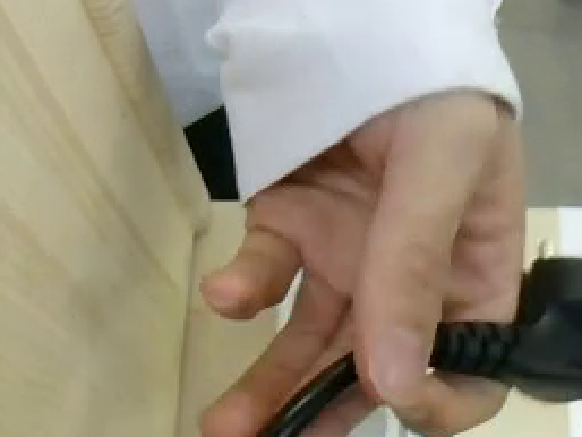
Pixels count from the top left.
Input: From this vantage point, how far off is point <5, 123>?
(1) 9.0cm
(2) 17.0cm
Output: (2)
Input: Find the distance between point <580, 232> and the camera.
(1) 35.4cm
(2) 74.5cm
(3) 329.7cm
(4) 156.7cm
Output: (1)
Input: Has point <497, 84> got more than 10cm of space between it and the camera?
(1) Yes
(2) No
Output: (1)
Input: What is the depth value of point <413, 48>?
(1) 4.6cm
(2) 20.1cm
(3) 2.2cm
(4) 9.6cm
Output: (2)
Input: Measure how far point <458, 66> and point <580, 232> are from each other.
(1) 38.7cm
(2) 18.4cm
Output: (2)
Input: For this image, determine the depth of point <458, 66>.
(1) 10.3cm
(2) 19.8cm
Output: (2)
